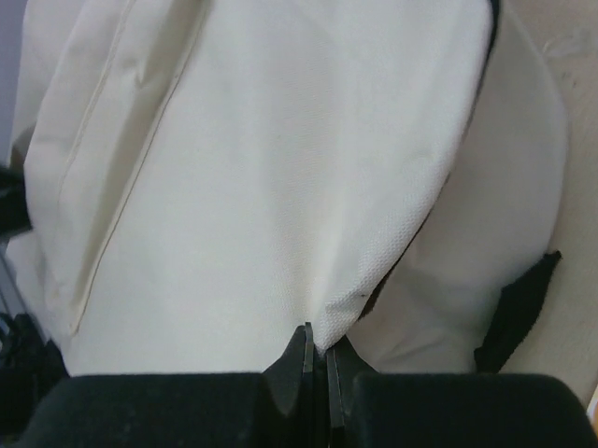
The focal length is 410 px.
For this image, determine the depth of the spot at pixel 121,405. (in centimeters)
3 centimeters
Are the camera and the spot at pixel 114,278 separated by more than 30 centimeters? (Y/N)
N
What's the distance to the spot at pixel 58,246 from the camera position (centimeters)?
23 centimeters
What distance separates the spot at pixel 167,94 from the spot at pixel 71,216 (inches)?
3 inches
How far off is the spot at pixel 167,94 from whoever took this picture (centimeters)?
21 centimeters
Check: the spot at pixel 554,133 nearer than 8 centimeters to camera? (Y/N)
N
